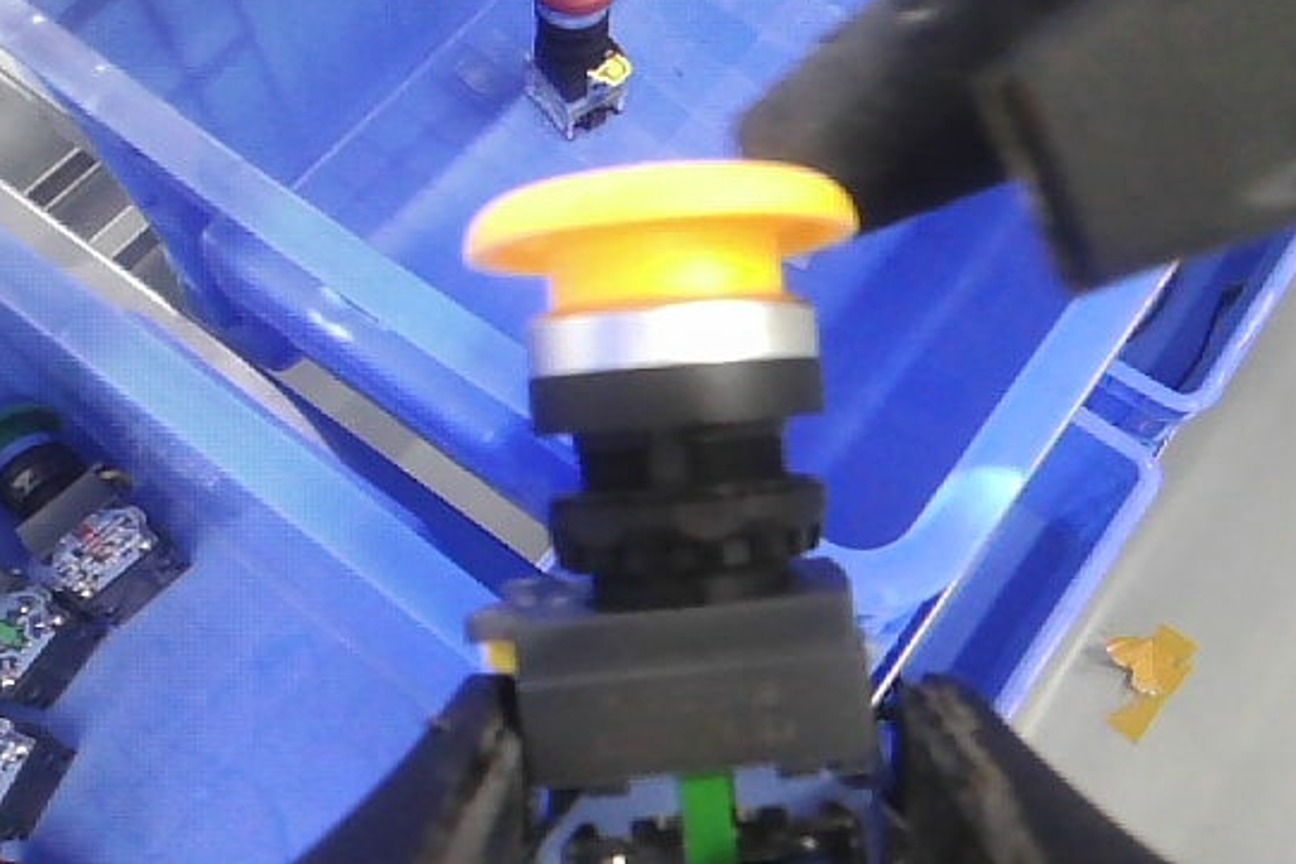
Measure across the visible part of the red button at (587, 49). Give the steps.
Real span ≈ 3.8 cm
Opposite edges: (532, 53), (619, 48)
Apparent span = √((619 - 532)² + (53 - 48)²) = 87 px
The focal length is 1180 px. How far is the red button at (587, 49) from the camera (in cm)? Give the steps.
Distance from the camera = focal length · real span / apparent span = 1180 · 3.8 / 87 = 51.5 cm
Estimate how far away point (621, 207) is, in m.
0.109
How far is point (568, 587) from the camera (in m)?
0.126
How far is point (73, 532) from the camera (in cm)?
39.6
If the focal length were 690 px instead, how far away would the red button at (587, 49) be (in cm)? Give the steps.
Distance from the camera = focal length · real span / apparent span = 690 · 3.8 / 87 = 30.1 cm
